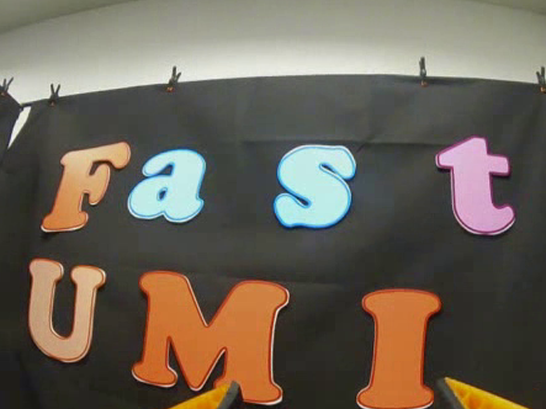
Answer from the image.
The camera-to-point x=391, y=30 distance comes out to 70 in.
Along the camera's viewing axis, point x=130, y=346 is 29 in out.
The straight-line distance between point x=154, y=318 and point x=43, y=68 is 84 in.
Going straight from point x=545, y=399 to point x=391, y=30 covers 75 in.
